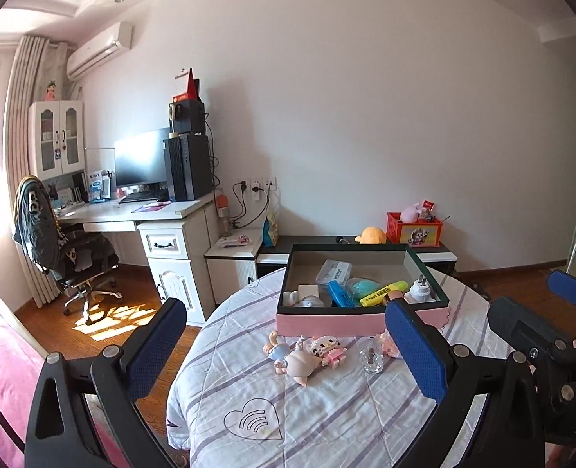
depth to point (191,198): 125.2 centimeters
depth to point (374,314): 32.8 centimeters
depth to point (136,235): 179.0 centimeters
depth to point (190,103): 113.3 centimeters
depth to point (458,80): 111.1 centimeters
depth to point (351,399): 23.4 centimeters
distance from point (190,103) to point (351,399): 143.6 centimeters
